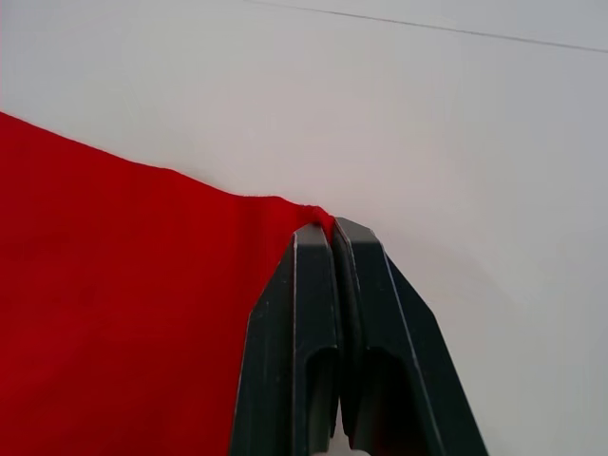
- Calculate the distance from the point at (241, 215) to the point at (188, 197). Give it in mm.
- I get 23 millimeters.
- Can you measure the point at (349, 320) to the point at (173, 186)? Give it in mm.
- Estimated: 94 millimeters.
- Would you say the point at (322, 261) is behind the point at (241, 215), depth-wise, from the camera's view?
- no
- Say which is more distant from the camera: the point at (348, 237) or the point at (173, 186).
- The point at (173, 186) is the farther one.
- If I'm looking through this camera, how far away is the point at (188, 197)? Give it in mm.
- It's about 129 millimeters away.
